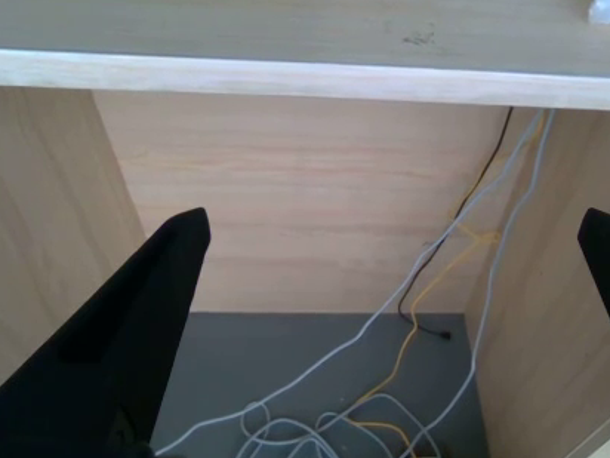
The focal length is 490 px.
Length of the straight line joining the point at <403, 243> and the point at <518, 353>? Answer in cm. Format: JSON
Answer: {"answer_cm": 32.4}
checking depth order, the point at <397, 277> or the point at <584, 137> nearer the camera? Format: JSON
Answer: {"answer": "point at <584, 137>"}
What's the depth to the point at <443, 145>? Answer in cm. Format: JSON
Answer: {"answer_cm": 86.8}
